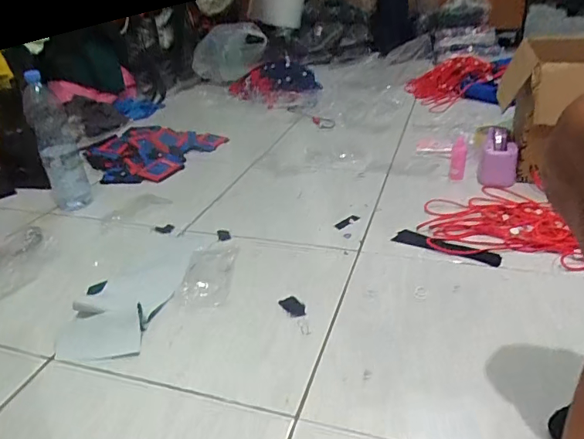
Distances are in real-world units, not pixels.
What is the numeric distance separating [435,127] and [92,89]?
1308mm

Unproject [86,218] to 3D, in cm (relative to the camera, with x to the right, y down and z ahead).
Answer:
(-48.6, -0.3, 108.2)

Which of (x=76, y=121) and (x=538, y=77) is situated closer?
(x=538, y=77)

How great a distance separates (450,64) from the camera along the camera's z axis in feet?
6.847

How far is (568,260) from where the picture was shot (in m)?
0.807

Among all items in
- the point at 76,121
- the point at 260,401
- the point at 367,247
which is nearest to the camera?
the point at 260,401

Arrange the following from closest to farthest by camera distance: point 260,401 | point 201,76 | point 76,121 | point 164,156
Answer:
point 260,401 < point 164,156 < point 76,121 < point 201,76

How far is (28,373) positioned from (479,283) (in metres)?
0.736

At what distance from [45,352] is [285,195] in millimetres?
681

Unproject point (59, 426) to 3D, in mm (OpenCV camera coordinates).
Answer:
(-304, 270, 595)

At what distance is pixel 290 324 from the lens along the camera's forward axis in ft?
2.397

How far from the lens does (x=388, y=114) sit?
1.716m

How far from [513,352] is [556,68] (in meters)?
0.706

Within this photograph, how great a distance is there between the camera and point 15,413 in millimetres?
603

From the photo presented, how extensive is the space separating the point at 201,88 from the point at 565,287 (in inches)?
64.51

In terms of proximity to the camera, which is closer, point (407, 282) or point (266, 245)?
point (407, 282)

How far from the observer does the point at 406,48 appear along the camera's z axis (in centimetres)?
220.7

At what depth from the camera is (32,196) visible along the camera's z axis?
1191 millimetres

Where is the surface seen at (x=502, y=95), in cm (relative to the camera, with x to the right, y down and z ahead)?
(53.6, -31.6, 116.2)

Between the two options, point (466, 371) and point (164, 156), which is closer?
point (466, 371)

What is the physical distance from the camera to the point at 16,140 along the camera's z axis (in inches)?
51.74

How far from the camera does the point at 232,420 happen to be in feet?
1.927

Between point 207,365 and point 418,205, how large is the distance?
0.603 m
